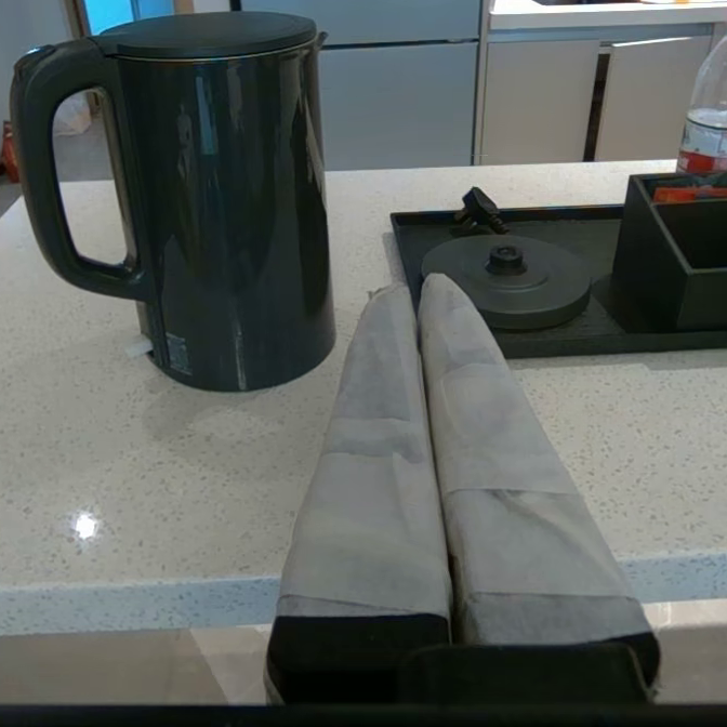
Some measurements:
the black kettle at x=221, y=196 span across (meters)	0.18
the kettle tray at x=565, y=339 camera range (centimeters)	51
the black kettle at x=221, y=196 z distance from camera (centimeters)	42
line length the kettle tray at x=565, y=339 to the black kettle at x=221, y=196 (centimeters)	26
